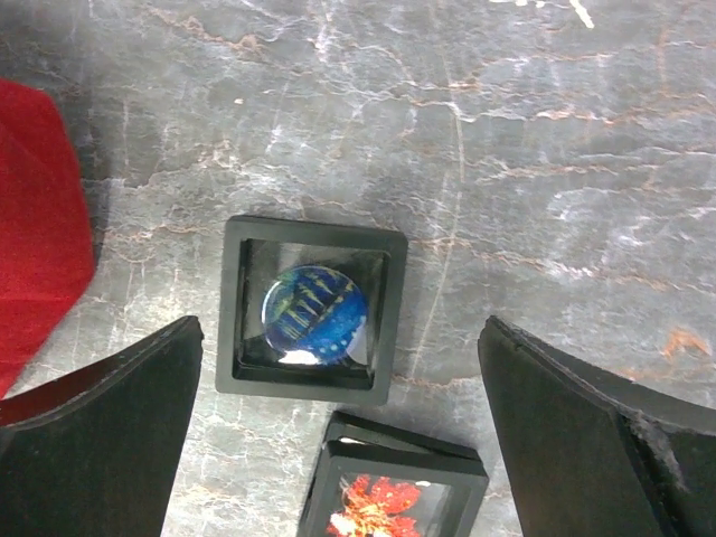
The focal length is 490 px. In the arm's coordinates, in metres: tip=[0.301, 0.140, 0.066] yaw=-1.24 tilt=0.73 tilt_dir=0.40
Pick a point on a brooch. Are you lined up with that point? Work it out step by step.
Brooch: at (311, 310)
Where the gripper would land if lowered vertically: (347, 294)
Gap right in the image ≈ -0.014 m
Gap up in the image ≈ -0.006 m
Image right, in the arm's axes = (cos(yaw), sin(yaw)) = (cos(-1.24), sin(-1.24)) = (0.325, -0.946)
Image up, in the arm's axes = (-sin(yaw), cos(yaw)) = (0.946, 0.325)
Move = gap right × image right + gap up × image up = -0.014 × (0.325, -0.946) + (-0.006) × (0.946, 0.325) = (-0.010, 0.011) m
New position = tip + move = (0.301, 0.140) + (-0.010, 0.011) = (0.291, 0.151) m
Length of the move = √((-0.010)² + 0.011²) = 0.015 m
Lined up (within 0.02 m)? 0.015 < 0.02, so yes
